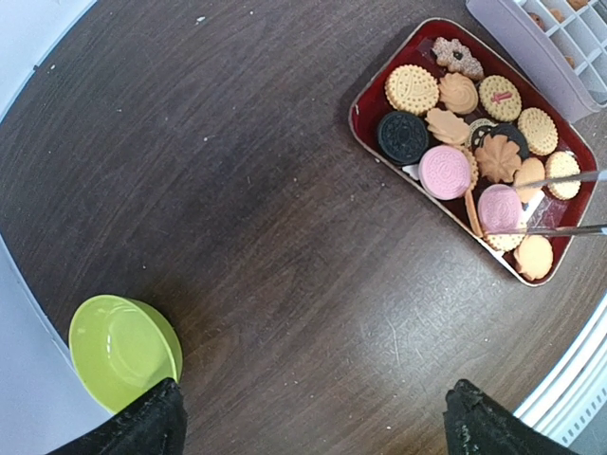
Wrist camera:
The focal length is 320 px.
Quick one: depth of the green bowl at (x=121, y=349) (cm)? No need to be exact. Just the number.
25
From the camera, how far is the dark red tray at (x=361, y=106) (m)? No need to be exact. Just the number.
0.25
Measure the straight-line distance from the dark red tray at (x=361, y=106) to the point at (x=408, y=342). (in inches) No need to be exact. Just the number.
8
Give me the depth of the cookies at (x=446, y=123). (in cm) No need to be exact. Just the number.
24
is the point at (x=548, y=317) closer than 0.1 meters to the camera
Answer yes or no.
no
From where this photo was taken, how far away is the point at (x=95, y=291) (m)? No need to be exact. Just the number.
0.27
